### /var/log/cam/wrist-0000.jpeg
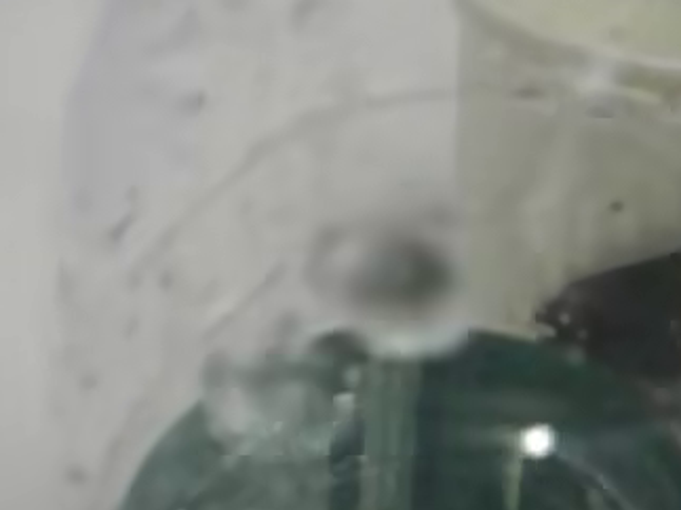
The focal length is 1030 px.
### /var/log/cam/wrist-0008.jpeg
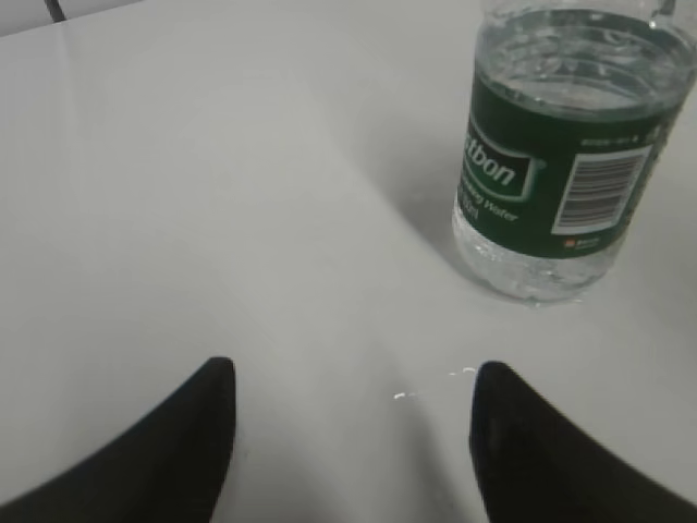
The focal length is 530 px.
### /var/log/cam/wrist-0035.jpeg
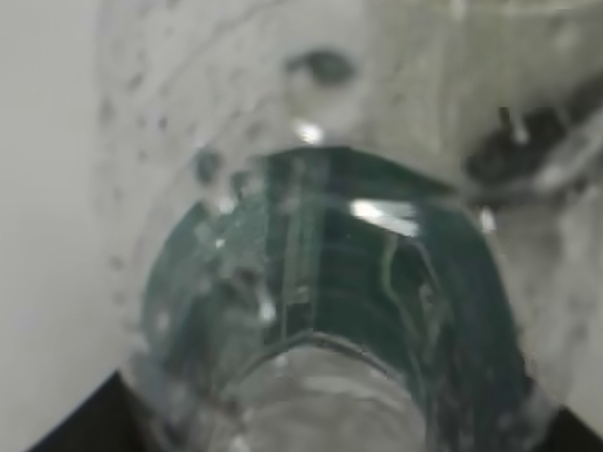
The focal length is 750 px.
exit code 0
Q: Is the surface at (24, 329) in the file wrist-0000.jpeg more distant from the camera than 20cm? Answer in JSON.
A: {"result": true}
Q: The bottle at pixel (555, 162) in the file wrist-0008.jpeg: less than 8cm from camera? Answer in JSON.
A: {"result": false}
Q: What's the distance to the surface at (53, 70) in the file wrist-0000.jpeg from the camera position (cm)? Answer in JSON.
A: {"result_cm": 36}
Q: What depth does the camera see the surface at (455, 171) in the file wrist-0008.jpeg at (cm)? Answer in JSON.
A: {"result_cm": 25}
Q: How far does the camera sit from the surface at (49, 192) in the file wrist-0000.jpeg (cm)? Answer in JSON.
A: {"result_cm": 30}
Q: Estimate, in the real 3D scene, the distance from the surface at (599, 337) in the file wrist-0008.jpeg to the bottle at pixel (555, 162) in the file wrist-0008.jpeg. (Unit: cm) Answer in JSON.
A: {"result_cm": 7}
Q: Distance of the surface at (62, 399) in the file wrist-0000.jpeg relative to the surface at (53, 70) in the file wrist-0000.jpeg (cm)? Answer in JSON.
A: {"result_cm": 17}
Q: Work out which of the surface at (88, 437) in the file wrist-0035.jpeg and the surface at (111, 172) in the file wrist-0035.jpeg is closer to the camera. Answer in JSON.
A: {"result": "surface at (88, 437) in the file wrist-0035.jpeg"}
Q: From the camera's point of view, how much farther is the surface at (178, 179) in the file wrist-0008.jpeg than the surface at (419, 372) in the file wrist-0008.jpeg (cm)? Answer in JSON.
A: {"result_cm": 8}
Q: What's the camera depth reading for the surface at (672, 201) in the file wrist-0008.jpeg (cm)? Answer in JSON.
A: {"result_cm": 22}
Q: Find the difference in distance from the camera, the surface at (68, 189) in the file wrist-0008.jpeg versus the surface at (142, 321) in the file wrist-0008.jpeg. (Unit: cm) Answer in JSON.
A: {"result_cm": 6}
